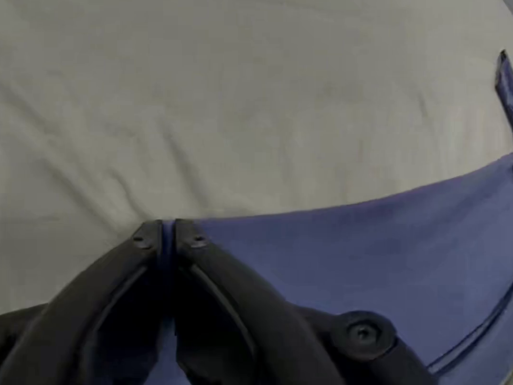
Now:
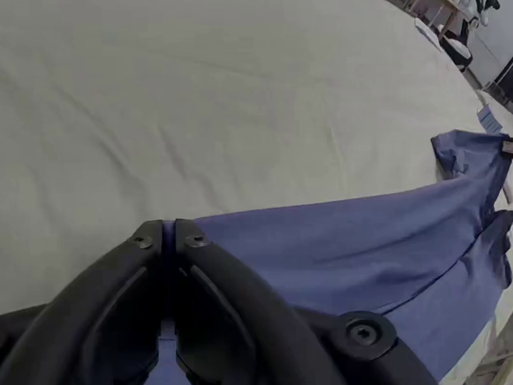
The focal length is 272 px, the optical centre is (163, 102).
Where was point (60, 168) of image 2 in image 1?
[2, 222]
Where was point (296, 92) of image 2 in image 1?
[370, 32]
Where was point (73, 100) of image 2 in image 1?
[16, 93]
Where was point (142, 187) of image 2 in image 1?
hidden
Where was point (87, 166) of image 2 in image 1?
[42, 217]
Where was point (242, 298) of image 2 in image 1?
on the gripper
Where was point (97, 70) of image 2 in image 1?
[54, 33]
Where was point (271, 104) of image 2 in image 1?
[342, 56]
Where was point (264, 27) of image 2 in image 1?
out of view
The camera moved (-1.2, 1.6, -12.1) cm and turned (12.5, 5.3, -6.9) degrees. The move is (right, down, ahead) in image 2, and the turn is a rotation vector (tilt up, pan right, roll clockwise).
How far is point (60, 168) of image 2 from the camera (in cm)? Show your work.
In image 1: (2, 222)
Lens distortion: too large to triangulate
Depth by eye: about 20.9 cm
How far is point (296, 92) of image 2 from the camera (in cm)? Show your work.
In image 1: (370, 32)
Lens distortion: too large to triangulate
Depth by eye: about 32.4 cm
